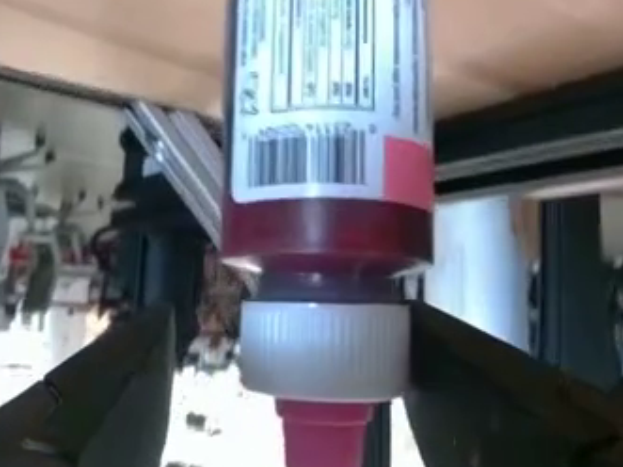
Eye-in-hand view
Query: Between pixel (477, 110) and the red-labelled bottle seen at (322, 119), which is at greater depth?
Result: pixel (477, 110)
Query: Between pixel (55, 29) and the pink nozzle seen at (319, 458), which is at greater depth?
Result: pixel (55, 29)
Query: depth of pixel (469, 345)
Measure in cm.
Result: 8.8 centimetres
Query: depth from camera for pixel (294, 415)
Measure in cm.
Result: 9.1 centimetres
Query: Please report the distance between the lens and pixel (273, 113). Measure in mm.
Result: 90 millimetres
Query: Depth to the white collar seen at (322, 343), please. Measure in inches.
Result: 3.5 inches
